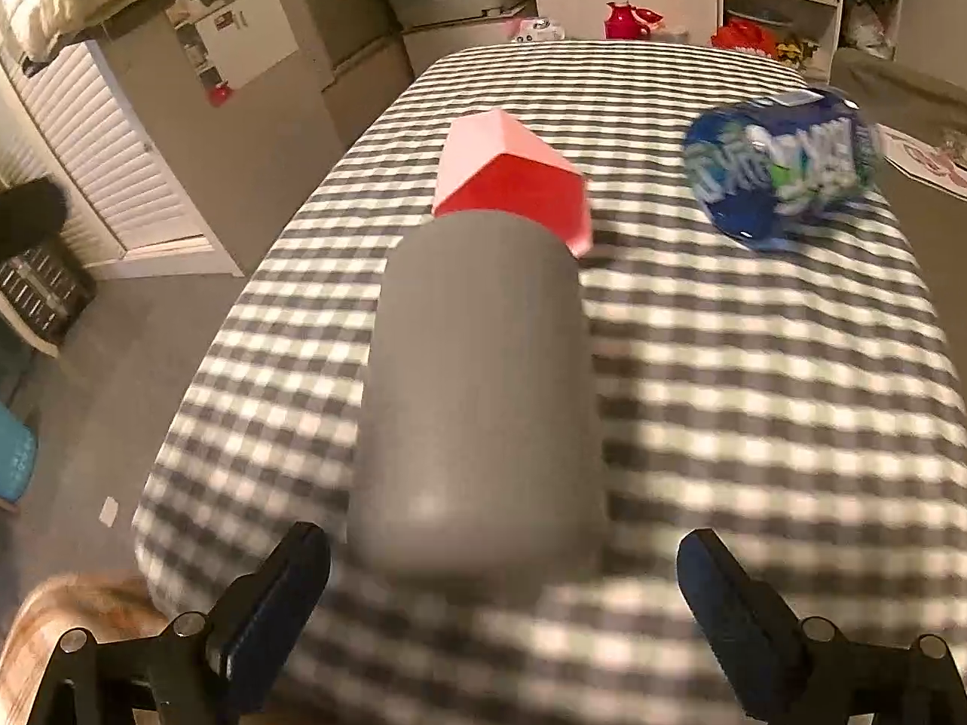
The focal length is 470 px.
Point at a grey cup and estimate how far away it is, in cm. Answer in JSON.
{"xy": [480, 392], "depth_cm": 10.7}
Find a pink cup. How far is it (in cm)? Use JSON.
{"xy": [512, 185], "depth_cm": 16.6}
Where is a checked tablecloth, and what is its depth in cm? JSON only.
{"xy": [769, 384], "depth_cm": 16.2}
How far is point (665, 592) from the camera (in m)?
0.133
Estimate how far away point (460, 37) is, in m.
1.431
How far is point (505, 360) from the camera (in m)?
0.111
